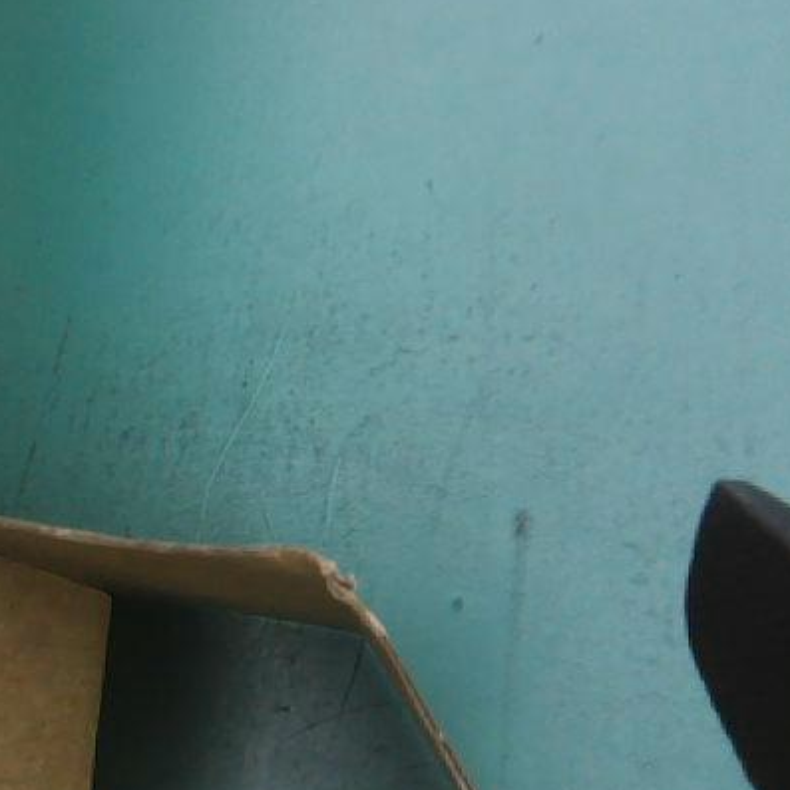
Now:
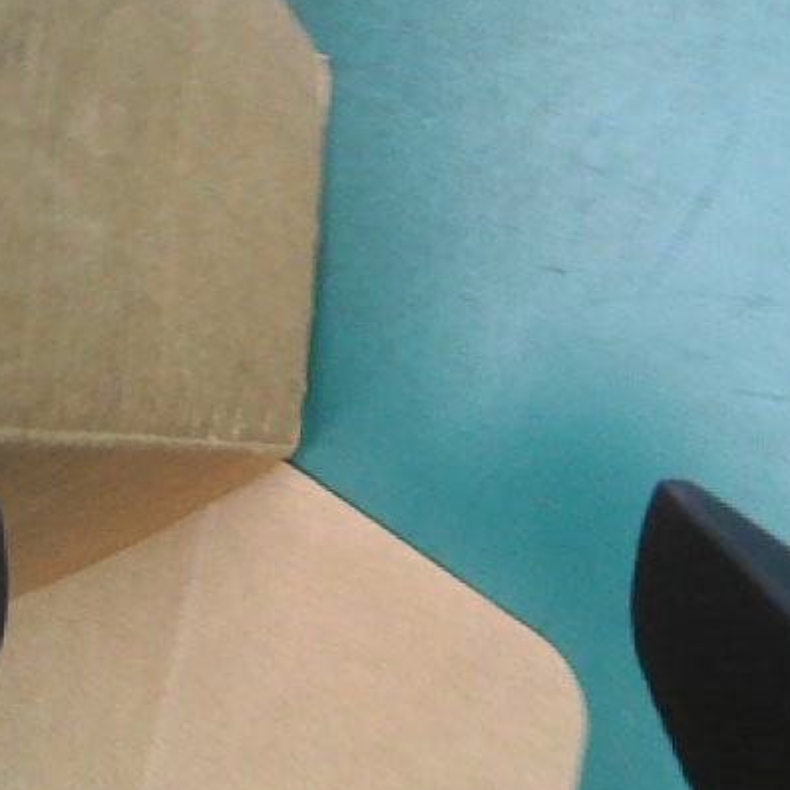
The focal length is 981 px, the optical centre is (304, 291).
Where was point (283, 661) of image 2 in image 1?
out of view
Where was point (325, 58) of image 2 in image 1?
[98, 589]
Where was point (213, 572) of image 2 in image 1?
out of view
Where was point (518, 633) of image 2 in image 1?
out of view
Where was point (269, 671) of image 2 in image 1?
out of view
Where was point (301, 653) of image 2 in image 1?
out of view
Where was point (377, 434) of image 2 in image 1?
out of view
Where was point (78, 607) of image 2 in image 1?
out of view
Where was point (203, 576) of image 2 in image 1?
out of view
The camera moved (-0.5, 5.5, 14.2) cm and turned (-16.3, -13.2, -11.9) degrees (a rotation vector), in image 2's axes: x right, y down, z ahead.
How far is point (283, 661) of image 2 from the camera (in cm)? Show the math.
In image 1: out of view, so can't triangulate
Depth ≈ 24.6 cm
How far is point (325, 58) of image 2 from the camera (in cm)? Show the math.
In image 1: (98, 589)
Lens distortion: small
Without the rotation = (98, 589) rotated by (16.3, 13.2, 11.9) degrees = (305, 276)
Shift in y = 276 - 58 = 218 px
Pixels from centre = 276 - 291 = -15 px
Depth = (focal length * move down - pixels from centre * move ahead) / shift = (981 * 5.5 - (-15) * 14.2) / 218 = (5395.5 - (-213)) / 218 = 5608.5 / 218 = 25.7 cm
